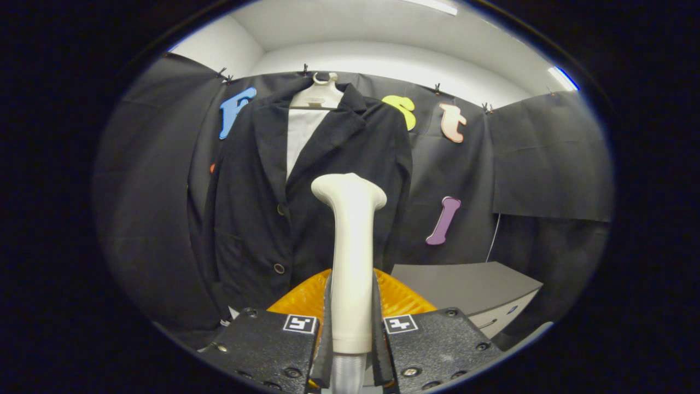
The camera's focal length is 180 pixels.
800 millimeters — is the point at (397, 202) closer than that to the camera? yes
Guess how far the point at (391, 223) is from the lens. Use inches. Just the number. 12.2
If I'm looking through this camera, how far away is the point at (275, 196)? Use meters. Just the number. 0.283
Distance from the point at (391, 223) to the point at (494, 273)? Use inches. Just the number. 20.1
